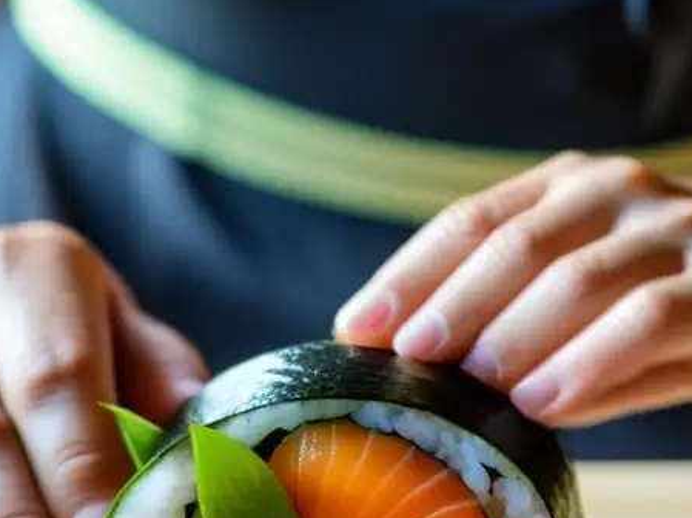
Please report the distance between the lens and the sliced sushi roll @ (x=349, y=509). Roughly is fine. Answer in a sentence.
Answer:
The camera is separated from the sliced sushi roll @ (x=349, y=509) by 31 in.
